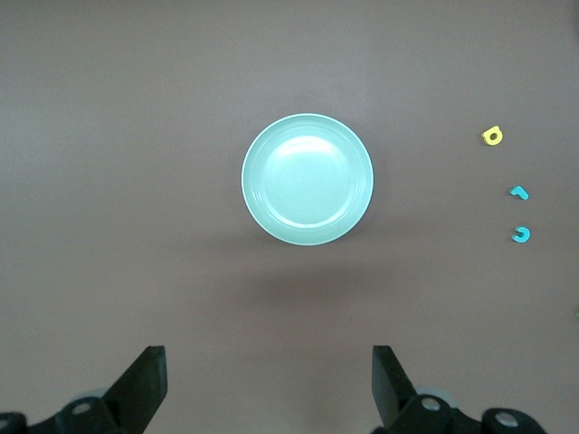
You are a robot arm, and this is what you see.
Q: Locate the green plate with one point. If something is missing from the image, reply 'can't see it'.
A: (308, 178)
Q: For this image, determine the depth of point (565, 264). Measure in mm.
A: approx. 555 mm
